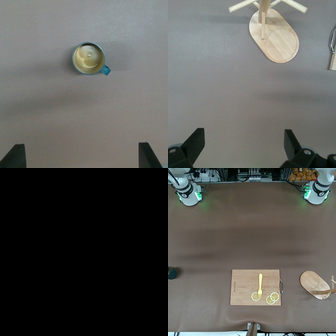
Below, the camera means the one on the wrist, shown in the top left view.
What's the approach-axis offset to the cup at (x=88, y=58) from the fingertips? Use a full sentence.
In the gripper's forward direction, the gap from the tips to the cup at (x=88, y=58) measures 16.2in.
How should the TCP move vertically in its camera image, up or down, to point straight at the cup at (x=88, y=58)? Use a full sentence.
Judging by the wrist camera, the tool tip reaches alignment with the cup at (x=88, y=58) by moving up.
